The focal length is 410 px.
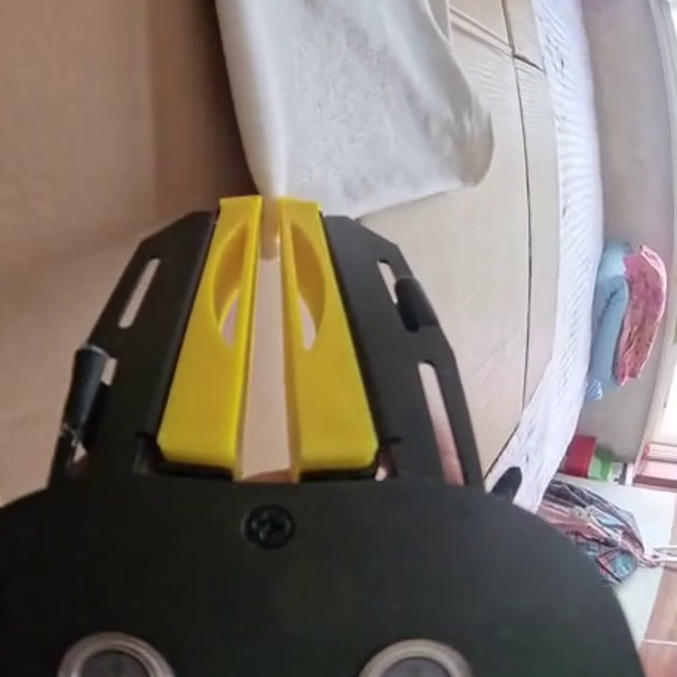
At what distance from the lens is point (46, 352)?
9.47 inches

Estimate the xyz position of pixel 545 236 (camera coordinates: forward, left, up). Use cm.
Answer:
(119.6, -65.2, 27.5)

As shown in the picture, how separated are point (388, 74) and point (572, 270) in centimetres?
184.4

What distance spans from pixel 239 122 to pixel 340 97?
0.414 feet

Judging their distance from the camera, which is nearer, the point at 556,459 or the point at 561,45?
the point at 561,45

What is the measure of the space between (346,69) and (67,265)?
31.9 centimetres

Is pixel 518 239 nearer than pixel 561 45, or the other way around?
pixel 518 239

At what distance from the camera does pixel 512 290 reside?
0.969 m

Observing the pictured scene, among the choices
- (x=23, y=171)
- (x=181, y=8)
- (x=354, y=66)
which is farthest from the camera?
(x=354, y=66)

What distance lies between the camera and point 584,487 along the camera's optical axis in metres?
3.267

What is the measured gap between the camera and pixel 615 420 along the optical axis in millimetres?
3572

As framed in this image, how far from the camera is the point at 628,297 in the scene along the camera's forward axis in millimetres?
2707

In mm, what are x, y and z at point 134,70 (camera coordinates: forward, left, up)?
(229, 147, 188)

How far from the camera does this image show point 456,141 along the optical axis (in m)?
0.520

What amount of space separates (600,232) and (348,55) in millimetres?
3121

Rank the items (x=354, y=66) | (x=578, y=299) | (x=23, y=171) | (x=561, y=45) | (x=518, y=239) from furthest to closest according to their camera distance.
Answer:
(x=578, y=299) → (x=561, y=45) → (x=518, y=239) → (x=354, y=66) → (x=23, y=171)

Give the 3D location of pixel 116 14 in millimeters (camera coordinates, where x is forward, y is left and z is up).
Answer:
(203, 158, 226)

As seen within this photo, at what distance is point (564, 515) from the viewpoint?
3014 millimetres

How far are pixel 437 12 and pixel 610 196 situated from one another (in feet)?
10.762

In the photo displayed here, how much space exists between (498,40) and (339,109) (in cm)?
72.6

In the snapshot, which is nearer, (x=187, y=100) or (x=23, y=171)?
(x=23, y=171)

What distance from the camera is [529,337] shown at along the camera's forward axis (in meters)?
1.176

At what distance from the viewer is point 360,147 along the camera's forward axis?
394mm
